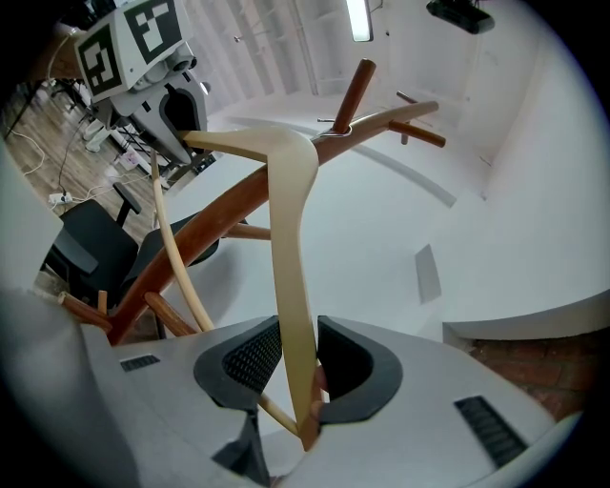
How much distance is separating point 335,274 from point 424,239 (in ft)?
1.539

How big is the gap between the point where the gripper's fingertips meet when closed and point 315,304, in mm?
515

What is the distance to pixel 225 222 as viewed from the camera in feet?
0.394

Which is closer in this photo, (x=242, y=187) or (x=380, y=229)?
(x=242, y=187)

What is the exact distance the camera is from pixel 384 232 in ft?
2.117

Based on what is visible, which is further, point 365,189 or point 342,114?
point 365,189

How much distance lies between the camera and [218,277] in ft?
2.504

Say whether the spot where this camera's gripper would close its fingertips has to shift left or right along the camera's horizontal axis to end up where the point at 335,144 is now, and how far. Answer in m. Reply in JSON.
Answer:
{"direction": "right", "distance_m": 0.040}

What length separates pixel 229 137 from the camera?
11.6 cm

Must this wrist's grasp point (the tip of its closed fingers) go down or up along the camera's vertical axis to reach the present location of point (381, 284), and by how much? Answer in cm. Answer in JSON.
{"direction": "down", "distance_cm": 11.5}

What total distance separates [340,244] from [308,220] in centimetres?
22.5

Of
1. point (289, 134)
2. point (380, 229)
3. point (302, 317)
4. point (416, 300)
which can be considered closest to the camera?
point (302, 317)

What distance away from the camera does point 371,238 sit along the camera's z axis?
25.50 inches

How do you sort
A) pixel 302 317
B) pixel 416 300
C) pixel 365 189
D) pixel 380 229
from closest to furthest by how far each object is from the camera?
pixel 302 317, pixel 416 300, pixel 380 229, pixel 365 189

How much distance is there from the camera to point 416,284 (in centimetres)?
50.9

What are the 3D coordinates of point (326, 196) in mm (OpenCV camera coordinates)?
(126, -280, 819)

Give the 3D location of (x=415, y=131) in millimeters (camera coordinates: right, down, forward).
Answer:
(159, -164, 145)

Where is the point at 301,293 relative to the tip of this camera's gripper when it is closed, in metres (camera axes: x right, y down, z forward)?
(0.005, -0.020, -0.012)

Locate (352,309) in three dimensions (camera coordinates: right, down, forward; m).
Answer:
(0.190, 0.262, 0.536)

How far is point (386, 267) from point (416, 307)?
0.686ft

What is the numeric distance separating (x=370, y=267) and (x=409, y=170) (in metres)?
0.719

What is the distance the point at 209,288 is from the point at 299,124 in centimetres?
173.3

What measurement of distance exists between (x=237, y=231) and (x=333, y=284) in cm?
52.6

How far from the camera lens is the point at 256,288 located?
68.7cm

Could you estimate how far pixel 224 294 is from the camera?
28.12 inches

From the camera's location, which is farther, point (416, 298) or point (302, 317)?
point (416, 298)

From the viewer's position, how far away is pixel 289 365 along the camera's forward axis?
83 mm
